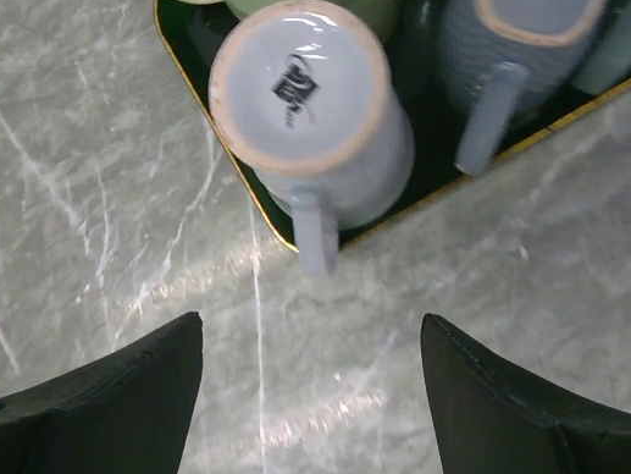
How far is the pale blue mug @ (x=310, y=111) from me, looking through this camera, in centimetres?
18.0 centimetres
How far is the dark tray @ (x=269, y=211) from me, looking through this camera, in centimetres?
27.3 centimetres
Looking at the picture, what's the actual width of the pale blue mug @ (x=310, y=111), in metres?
0.059 metres
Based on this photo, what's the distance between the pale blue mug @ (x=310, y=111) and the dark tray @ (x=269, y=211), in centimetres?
10.0 centimetres
